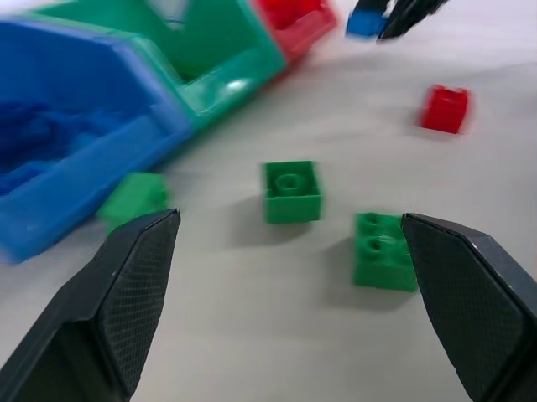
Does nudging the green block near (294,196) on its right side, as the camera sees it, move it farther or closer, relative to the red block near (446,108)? Farther
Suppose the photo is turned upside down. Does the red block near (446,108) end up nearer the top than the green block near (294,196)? No
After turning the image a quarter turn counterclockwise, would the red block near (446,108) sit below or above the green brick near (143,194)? Above
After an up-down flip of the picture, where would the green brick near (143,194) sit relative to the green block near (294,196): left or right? Left
